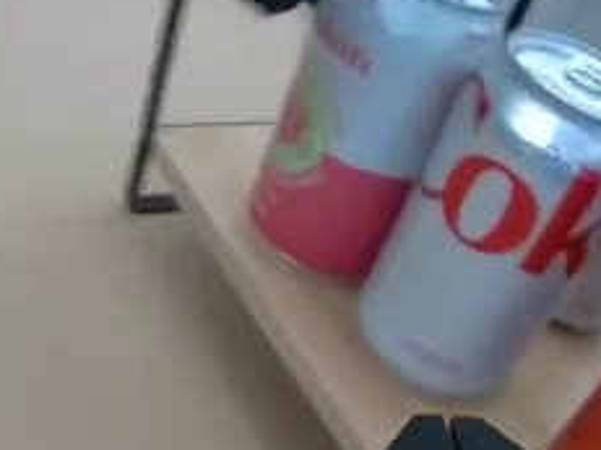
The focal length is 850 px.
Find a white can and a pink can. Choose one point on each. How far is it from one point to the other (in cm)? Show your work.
White can: pixel (542, 149), depth: about 24.6 cm
Pink can: pixel (407, 19), depth: about 27.6 cm
Difference across the image: about 6.1 cm
Depth difference = 27.6 - 24.6 = 3.0 cm
Straight-line distance = sqrt(difference across the image^2 + depth difference^2) = sqrt(6.1^2 + 3.0^2) = 6.8 cm
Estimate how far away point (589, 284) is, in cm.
35.3
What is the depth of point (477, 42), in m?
0.279
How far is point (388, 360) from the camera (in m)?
0.311
